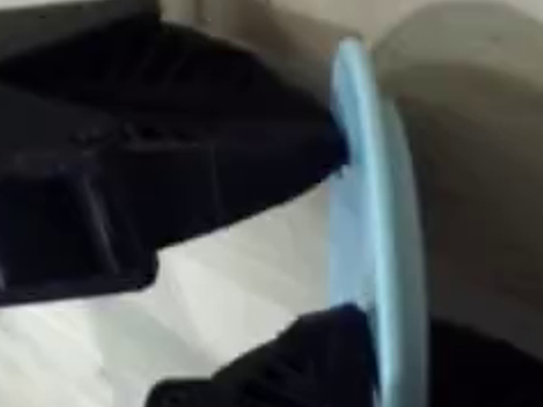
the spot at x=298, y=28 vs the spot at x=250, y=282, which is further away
the spot at x=250, y=282
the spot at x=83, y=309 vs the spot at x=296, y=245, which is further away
the spot at x=83, y=309
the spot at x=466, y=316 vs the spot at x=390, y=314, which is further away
the spot at x=466, y=316
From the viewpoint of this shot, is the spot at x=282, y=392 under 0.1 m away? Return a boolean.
false
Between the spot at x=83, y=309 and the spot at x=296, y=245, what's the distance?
around 0.18 m
